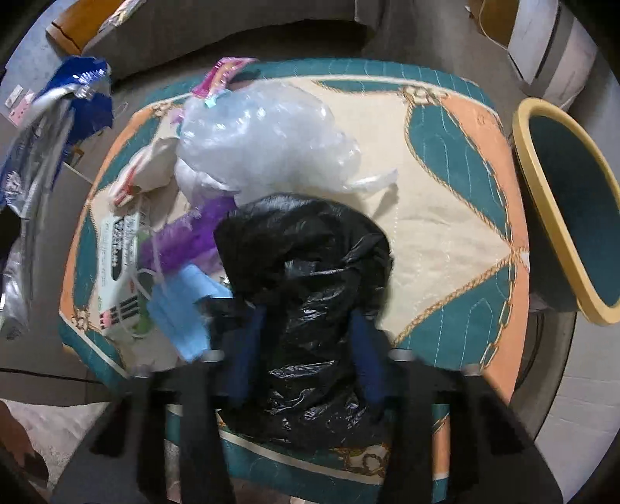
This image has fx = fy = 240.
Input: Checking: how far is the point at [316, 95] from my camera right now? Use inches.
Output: 7.6 inches
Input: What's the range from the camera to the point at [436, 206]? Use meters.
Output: 0.143 meters
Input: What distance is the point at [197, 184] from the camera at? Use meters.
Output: 0.155 meters
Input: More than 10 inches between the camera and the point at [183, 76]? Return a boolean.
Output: True
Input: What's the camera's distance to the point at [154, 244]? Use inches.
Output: 5.7 inches
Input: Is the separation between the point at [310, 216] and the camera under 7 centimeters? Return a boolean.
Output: False
